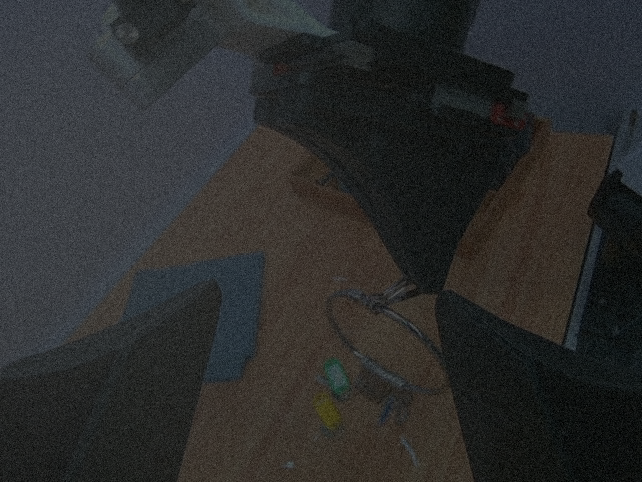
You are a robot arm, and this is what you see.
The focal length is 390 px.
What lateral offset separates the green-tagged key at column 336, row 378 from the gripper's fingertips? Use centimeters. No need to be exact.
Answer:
1 to the right
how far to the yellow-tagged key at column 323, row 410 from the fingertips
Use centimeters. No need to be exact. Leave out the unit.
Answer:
36
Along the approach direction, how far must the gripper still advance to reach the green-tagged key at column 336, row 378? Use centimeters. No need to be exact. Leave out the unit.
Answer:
10
